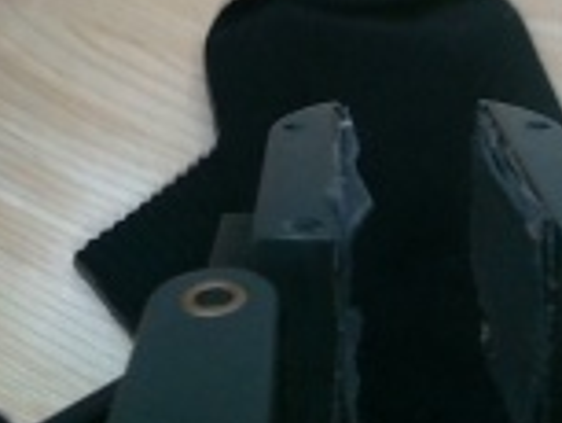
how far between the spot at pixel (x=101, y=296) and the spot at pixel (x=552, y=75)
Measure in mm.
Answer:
118 millimetres
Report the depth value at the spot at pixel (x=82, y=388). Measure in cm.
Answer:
17.3 centimetres
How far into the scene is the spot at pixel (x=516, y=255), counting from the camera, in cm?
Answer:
8.4 centimetres
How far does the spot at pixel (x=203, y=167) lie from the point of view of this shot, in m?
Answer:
0.186 metres
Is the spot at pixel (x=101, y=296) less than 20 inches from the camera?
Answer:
Yes
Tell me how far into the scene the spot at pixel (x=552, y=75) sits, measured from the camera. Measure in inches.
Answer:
7.5 inches
